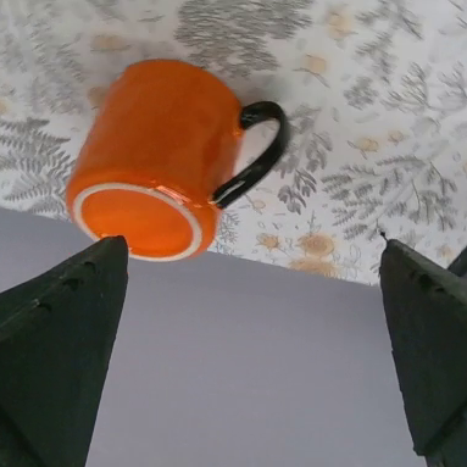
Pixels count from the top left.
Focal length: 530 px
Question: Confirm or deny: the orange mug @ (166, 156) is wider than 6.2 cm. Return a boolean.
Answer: true

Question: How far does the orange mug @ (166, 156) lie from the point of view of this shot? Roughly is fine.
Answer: ~0.26 m

